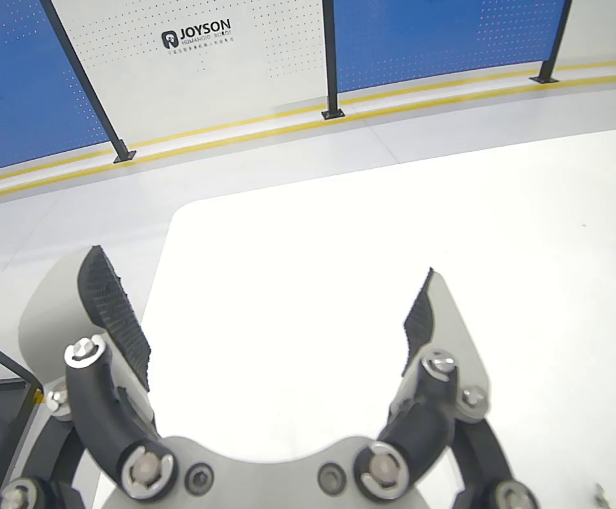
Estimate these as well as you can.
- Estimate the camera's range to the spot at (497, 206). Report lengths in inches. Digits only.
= 13.3
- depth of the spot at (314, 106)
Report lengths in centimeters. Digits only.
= 205.9
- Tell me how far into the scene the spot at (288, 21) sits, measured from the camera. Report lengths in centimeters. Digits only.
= 170.1
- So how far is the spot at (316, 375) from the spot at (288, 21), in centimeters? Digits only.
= 202.7
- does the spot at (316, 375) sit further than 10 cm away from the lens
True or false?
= true
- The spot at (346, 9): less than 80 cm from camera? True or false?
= false
